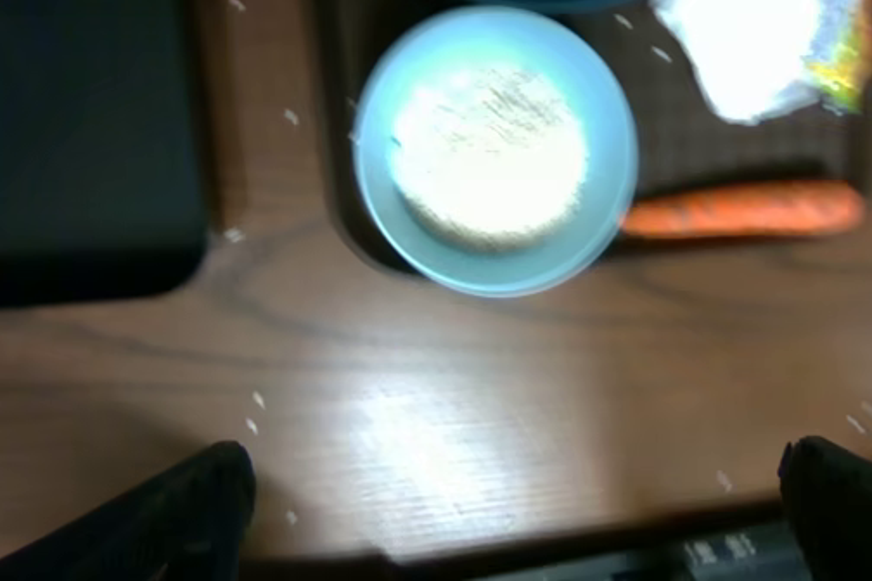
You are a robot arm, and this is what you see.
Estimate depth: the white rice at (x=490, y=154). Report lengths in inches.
10.8 in

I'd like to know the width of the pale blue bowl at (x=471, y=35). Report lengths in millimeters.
125 mm

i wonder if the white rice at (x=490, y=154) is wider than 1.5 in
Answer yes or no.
yes

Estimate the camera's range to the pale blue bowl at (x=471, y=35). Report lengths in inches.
9.6 in

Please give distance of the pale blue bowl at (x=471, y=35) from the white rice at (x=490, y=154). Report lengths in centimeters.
5.6 cm

